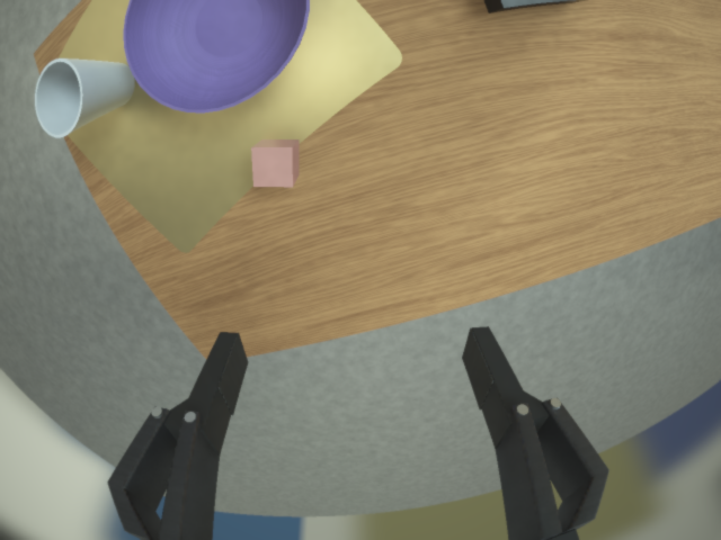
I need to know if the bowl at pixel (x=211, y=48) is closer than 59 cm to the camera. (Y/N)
Y

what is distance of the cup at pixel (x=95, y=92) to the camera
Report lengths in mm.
It's 203 mm away.

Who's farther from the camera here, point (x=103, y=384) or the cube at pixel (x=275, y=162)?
That's point (x=103, y=384).

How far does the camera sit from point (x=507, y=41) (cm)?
Its depth is about 26.2 cm.

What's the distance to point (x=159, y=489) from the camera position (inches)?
The depth is 3.3 in.

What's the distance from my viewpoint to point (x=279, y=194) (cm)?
Looks like 36.3 cm.

